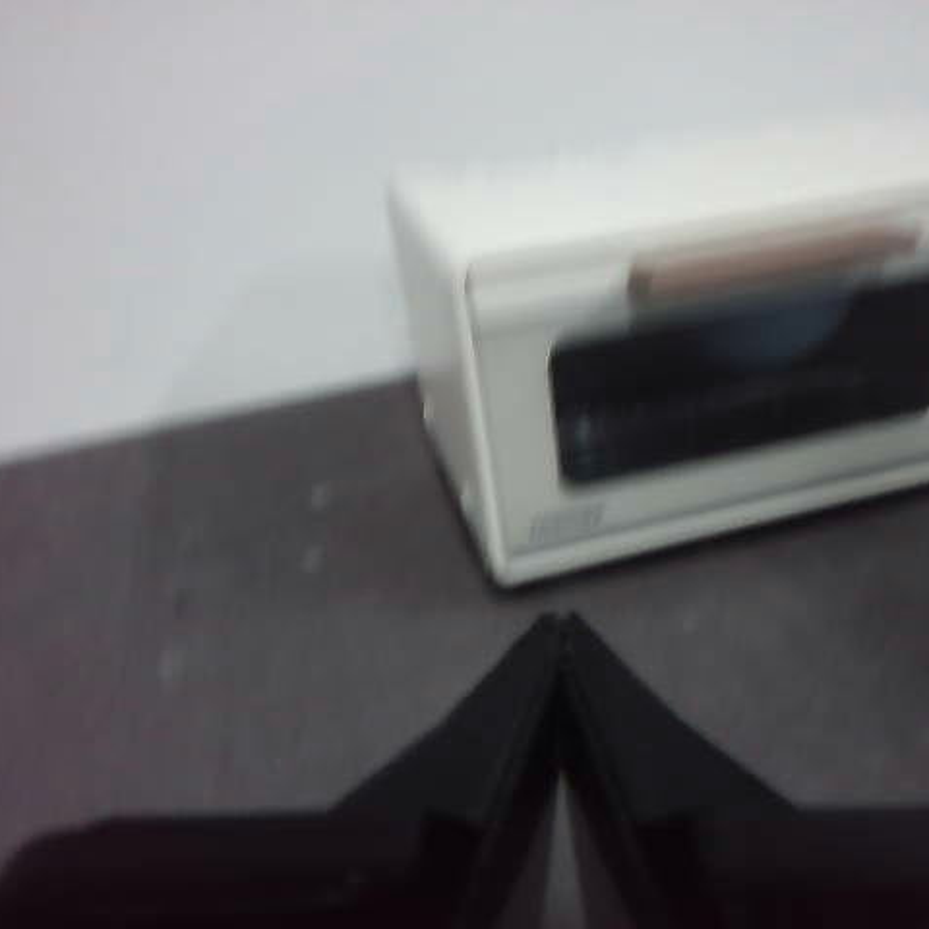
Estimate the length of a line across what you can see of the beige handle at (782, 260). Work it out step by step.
Physical size ~ 14.5 cm
Opposite edges: (630, 284), (915, 240)
Apparent size = sqrt((915 - 630)**2 + (284 - 240)**2) = 288 px
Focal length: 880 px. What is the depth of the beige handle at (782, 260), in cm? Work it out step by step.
Distance = focal length * physical size / apparent size = 880 * 14.5 / 288 = 44.3 cm
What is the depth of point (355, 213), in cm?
69.3
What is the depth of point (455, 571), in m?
0.536
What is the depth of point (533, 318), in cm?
39.8
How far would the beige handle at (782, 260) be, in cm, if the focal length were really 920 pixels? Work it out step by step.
Distance = focal length * physical size / apparent size = 920 * 14.5 / 288 = 46.3 cm
